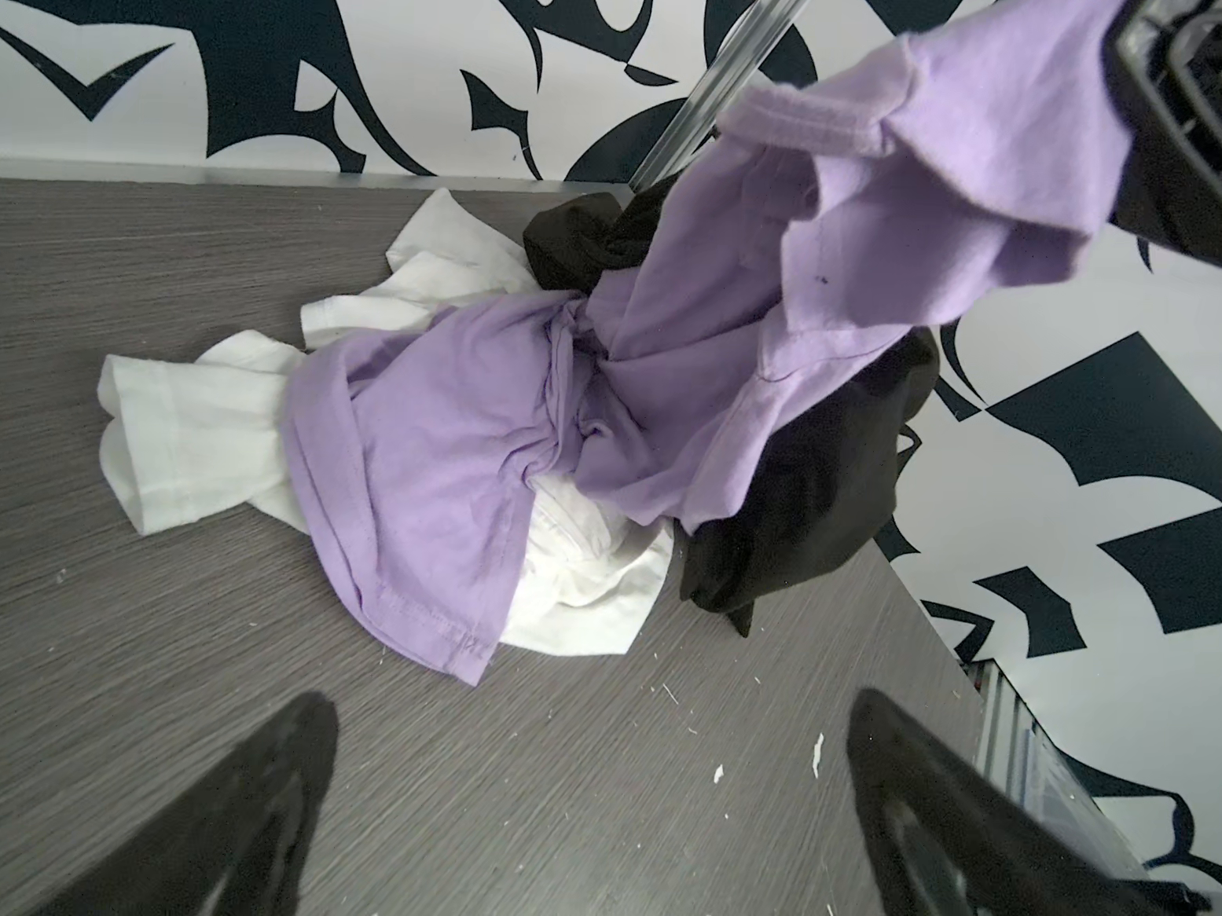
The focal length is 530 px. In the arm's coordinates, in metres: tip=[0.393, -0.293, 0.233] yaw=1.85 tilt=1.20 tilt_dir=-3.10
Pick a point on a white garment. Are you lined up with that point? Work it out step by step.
White garment: pixel (194, 439)
Going straight down, the gripper lands at: (326, 818)
Gap right in the picture: about -0.106 m
Gap up in the picture: about 0.136 m
Picture right, in the arm's axes = (cos(yaw), sin(yaw)) = (cos(1.85), sin(1.85)) = (-0.276, 0.961)
Picture up, in the arm's axes = (-sin(yaw), cos(yaw)) = (-0.961, -0.276)
Move = gap right * picture right + gap up * picture up = -0.106 * (-0.276, 0.961) + 0.136 * (-0.961, -0.276) = (-0.101, -0.139) m
Target = tip + move = (0.393, -0.293) + (-0.101, -0.139) = (0.292, -0.432) m
Length of the move = sqrt((-0.101)^2 + (-0.139)^2) = 0.172 m
Lined up (within 0.02 m)? 0.172 >= 0.02, so no
